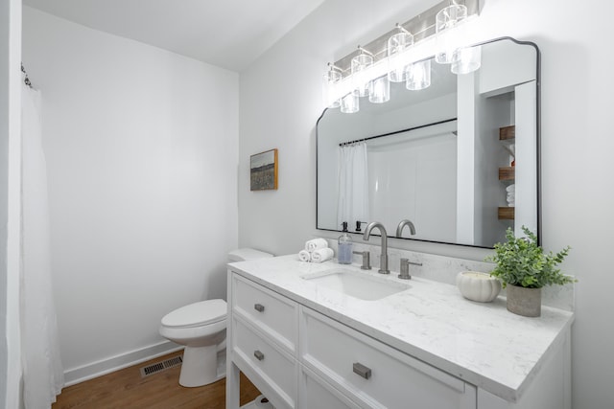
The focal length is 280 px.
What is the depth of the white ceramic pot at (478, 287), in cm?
90.6
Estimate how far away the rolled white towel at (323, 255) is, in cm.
154.2
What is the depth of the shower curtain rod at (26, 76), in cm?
155.5
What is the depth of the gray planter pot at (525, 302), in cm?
80.8
